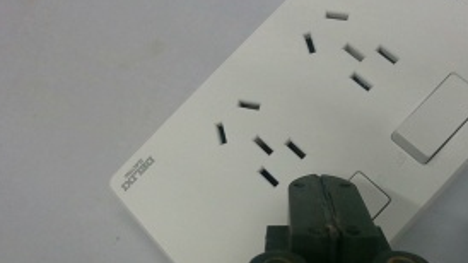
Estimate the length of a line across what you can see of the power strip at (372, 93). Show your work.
Real size ≈ 8.5 cm
Opposite edges: (282, 5), (453, 173)
Size in the image = √((453 - 282)² + (173 - 5)²) = 240 px
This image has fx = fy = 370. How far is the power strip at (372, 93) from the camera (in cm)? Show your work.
Depth = focal length · real size / size in the image = 370 · 8.5 / 240 = 13.1 cm
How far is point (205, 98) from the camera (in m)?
0.134
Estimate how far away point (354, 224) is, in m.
0.078
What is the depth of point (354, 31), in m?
0.129
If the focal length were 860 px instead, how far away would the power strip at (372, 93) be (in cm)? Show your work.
Depth = focal length · real size / size in the image = 860 · 8.5 / 240 = 30.5 cm
